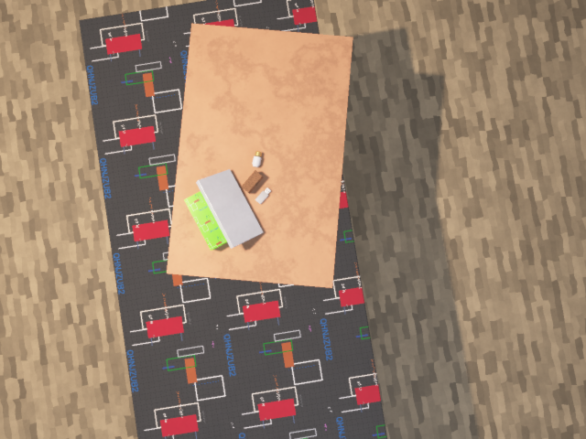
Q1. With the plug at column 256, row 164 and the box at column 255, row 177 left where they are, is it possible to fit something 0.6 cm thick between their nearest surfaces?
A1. Yes.

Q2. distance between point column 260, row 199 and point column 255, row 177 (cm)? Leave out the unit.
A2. 5.6

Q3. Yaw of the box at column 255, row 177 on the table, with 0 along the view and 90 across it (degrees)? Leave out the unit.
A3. 40

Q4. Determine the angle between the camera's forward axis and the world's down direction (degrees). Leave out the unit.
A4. 3

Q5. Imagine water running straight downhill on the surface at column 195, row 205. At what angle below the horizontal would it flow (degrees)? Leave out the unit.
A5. 0

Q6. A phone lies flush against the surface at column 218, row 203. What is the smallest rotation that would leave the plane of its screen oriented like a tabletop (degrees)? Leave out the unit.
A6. 35

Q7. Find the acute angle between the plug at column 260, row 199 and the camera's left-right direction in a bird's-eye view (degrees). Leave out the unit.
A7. 48

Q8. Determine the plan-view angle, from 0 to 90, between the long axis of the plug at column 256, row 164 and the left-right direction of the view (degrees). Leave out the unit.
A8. 78

